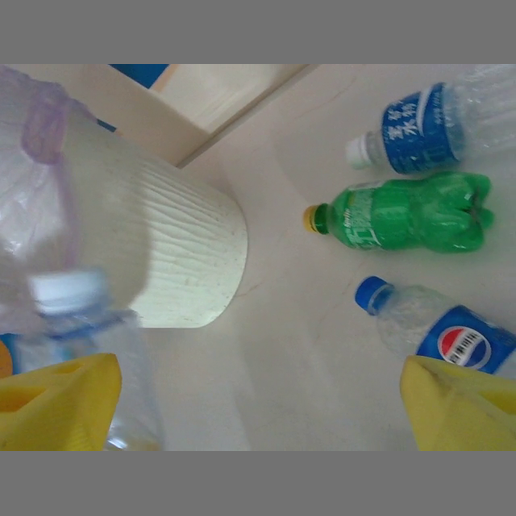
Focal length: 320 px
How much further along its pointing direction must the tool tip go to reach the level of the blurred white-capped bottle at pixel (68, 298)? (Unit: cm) 6.3 cm
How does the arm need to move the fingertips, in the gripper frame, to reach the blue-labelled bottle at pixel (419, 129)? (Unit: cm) 12.2 cm to the right, 5.2 cm up and 19.1 cm forward
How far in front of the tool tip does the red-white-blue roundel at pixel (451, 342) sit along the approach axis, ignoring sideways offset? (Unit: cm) 8.4 cm
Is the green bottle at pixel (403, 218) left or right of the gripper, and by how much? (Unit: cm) 10.7 cm to the right
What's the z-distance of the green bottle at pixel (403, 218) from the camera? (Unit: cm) 23.6 cm
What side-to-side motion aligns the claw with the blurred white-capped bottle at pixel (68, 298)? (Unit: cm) 9.7 cm to the left
